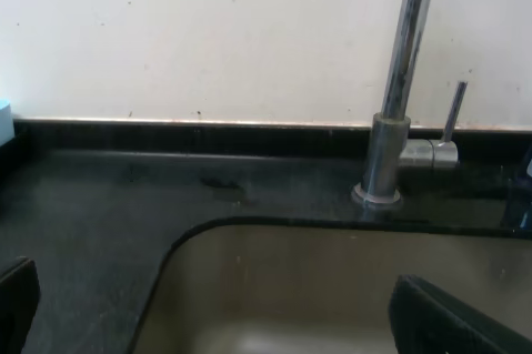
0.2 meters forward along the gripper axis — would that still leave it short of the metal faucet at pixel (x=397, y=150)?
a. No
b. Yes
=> b. Yes
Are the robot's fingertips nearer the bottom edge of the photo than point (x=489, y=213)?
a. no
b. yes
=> b. yes
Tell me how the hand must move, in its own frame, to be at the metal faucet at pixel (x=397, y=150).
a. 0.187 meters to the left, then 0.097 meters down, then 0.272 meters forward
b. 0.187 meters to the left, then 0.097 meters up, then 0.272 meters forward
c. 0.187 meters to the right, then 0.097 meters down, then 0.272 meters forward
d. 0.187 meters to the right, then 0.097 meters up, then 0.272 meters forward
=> c. 0.187 meters to the right, then 0.097 meters down, then 0.272 meters forward
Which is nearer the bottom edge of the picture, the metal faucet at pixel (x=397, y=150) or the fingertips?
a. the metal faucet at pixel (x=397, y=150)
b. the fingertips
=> b. the fingertips
